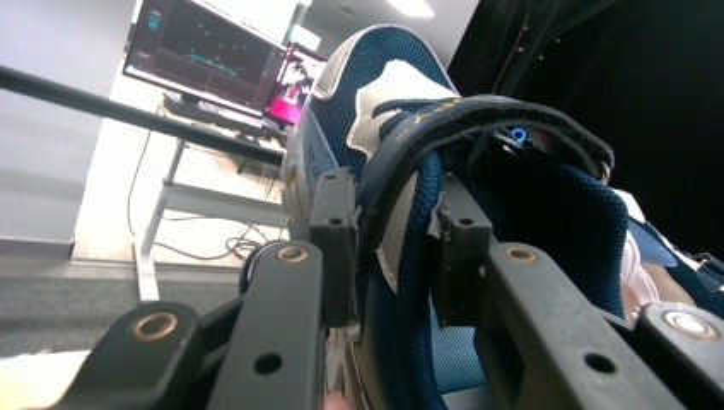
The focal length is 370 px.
the spot at column 601, row 229 range from camera: 0.10 m.
camera depth of the spot at column 588, row 46: 1.37 m.
the spot at column 147, row 228 ↔ the spot at column 383, row 265 distance: 1.84 m.
depth at the spot at column 21, row 169: 1.26 m.
depth reading for the spot at column 383, row 265: 0.09 m.
the spot at column 678, row 57 camera depth: 1.16 m.
